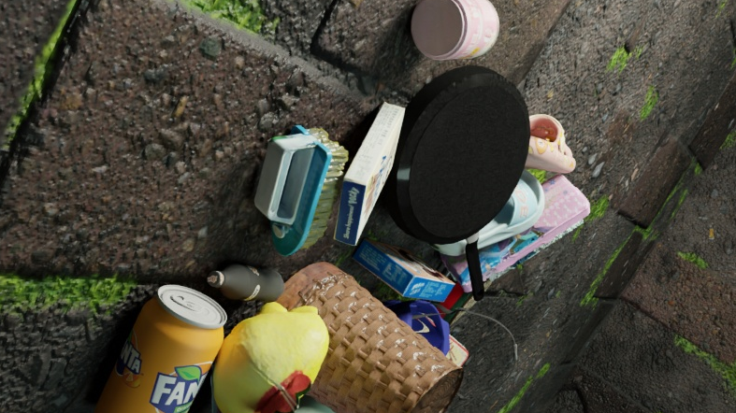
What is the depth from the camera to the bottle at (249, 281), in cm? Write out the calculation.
Edges: (206, 278), (284, 286)
Real size across the line of sight ≈ 7.9 cm
Size in the image = √((284 - 206)² + (286 - 278)²) = 78 px
Focal length ≈ 860 px
Distance from the camera = focal length · real size / size in the image = 860 · 7.9 / 78 = 87.1 cm
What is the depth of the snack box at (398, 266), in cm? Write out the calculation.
Edges: (358, 245), (445, 299)
Real size across the line of sight ≈ 13.5 cm
Size in the image = √((445 - 358)² + (299 - 245)²) = 102 px
Distance from the camera = focal length · real size / size in the image = 860 · 13.5 / 102 = 113.8 cm
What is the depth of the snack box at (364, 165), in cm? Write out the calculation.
Edges: (398, 105), (336, 240)
Real size across the line of sight ≈ 15.6 cm
Size in the image = √((398 - 336)² + (240 - 105)²) = 149 px
Distance from the camera = focal length · real size / size in the image = 860 · 15.6 / 149 = 90.0 cm
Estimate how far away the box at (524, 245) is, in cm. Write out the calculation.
Edges: (454, 279), (580, 190)
Real size across the line of sight ≈ 23.7 cm
Size in the image = √((580 - 454)² + (279 - 190)²) = 154 px
Distance from the camera = focal length · real size / size in the image = 860 · 23.7 / 154 = 132.4 cm
